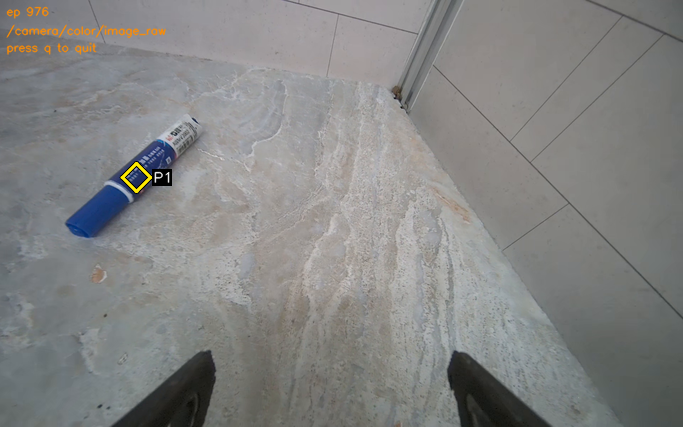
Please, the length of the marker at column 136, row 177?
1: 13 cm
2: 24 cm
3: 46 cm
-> 1: 13 cm
